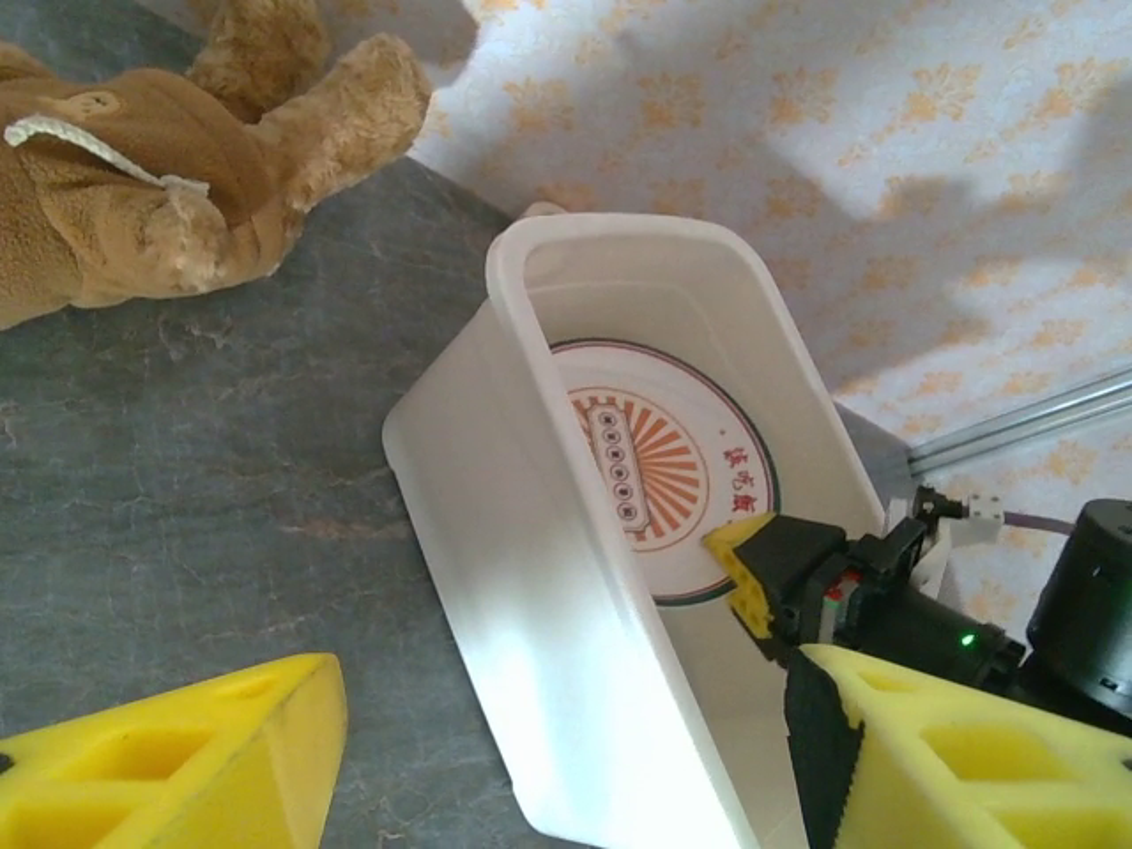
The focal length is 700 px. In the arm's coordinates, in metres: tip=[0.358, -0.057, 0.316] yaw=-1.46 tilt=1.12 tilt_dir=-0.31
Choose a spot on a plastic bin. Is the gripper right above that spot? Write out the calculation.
Plastic bin: pixel (634, 715)
Spot straight below the gripper: (130, 771)
Gap right in the picture: about 0.162 m
Gap up in the picture: about 0.022 m
Picture right, in the arm's axes = (cos(yaw), sin(yaw)) = (cos(-1.46), sin(-1.46)) = (0.111, -0.994)
Picture up, in the arm's axes = (-sin(yaw), cos(yaw)) = (0.994, 0.111)
Move = gap right * picture right + gap up * picture up = 0.162 * (0.111, -0.994) + 0.022 * (0.994, 0.111) = (0.040, -0.159) m
Target = tip + move = (0.358, -0.057) + (0.040, -0.159) = (0.398, -0.216) m
Length of the move = sqrt(0.040^2 + (-0.159)^2) = 0.164 m
Lined up (within 0.02 m)? 0.164 >= 0.02, so no
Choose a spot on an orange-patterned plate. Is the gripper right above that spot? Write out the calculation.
Orange-patterned plate: pixel (681, 458)
Spot straight below the gripper: (130, 771)
Gap right in the picture: about 0.236 m
Gap up in the picture: about 0.177 m
Picture right, in the arm's axes = (cos(yaw), sin(yaw)) = (cos(-1.46), sin(-1.46)) = (0.111, -0.994)
Picture up, in the arm's axes = (-sin(yaw), cos(yaw)) = (0.994, 0.111)
Move = gap right * picture right + gap up * picture up = 0.236 * (0.111, -0.994) + 0.177 * (0.994, 0.111) = (0.202, -0.215) m
Target = tip + move = (0.358, -0.057) + (0.202, -0.215) = (0.560, -0.272) m
Length of the move = sqrt(0.202^2 + (-0.215)^2) = 0.295 m
Lined up (within 0.02 m)? 0.295 >= 0.02, so no
